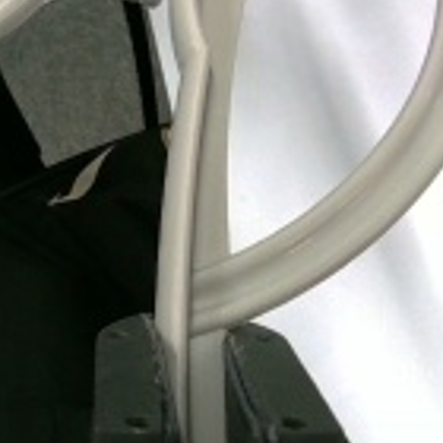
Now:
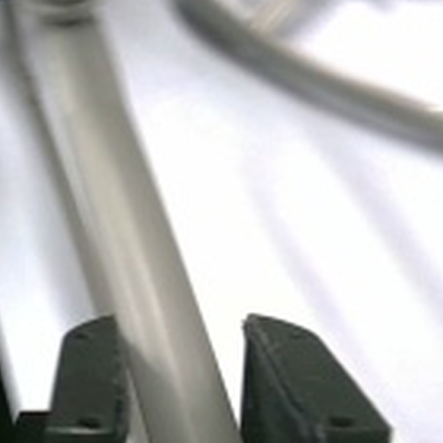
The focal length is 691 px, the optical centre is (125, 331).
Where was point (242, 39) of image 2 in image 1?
out of view
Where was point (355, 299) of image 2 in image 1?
out of view
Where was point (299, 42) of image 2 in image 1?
out of view
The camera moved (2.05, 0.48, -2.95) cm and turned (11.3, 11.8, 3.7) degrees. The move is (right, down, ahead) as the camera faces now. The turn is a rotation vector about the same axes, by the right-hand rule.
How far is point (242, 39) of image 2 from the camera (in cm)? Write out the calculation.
Same point in image 1: out of view, so can't triangulate
Depth by eye: about 28.3 cm
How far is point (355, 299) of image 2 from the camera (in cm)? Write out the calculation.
Same point in image 1: out of view, so can't triangulate
Depth by eye: about 21.6 cm
